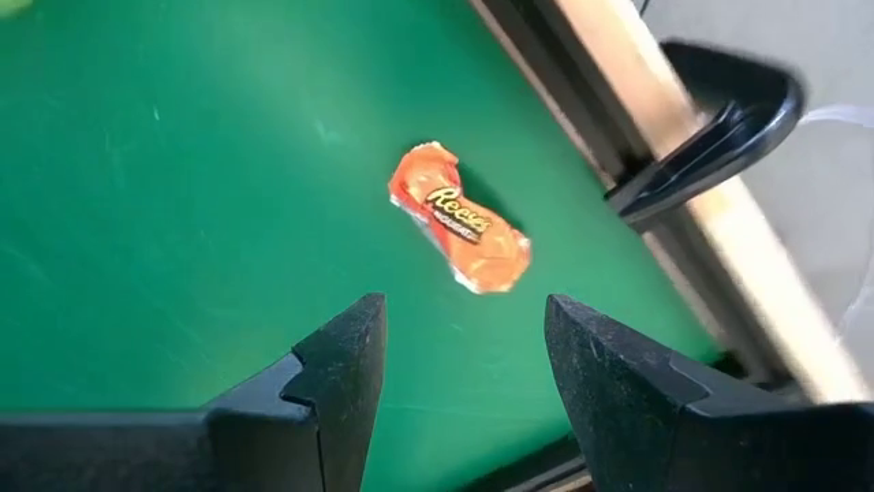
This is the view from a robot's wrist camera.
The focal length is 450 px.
How far ahead, along the approach direction, is the orange candy from the gripper fingers (meters)? Answer in JSON. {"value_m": 0.089}
